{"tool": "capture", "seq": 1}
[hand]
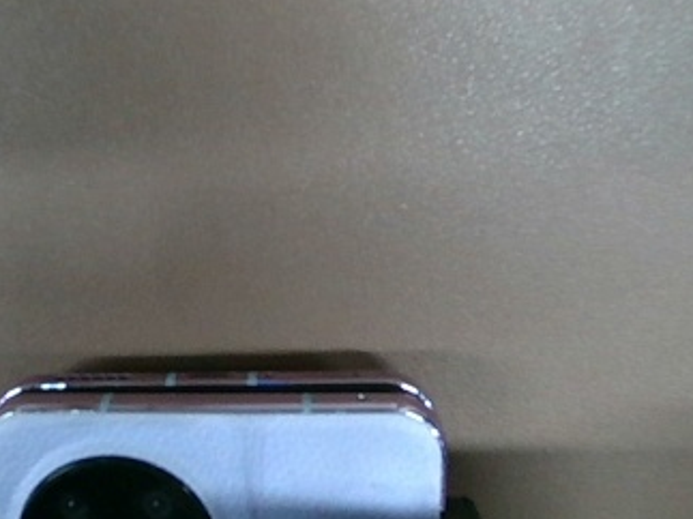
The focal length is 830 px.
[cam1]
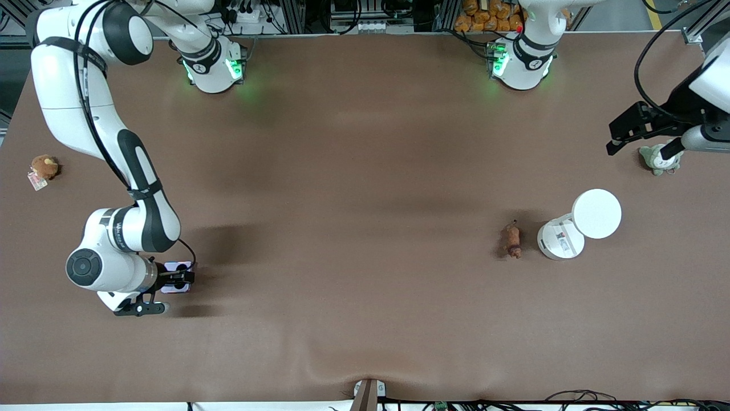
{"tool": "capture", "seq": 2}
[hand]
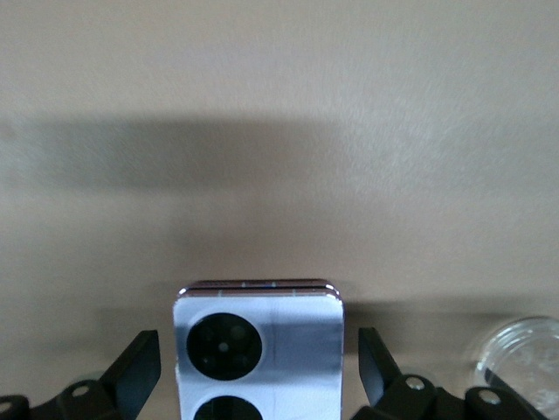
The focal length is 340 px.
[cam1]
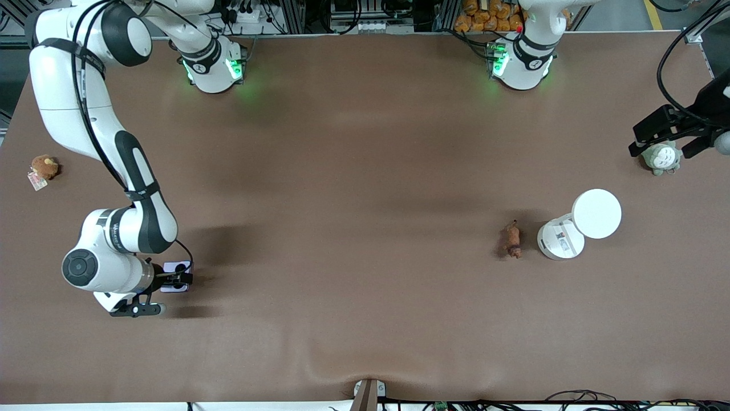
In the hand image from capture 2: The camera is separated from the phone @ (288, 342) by six inches.
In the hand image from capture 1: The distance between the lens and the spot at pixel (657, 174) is six inches.
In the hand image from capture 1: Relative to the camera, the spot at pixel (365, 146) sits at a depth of six inches.
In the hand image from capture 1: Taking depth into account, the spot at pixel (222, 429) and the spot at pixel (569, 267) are three inches apart.
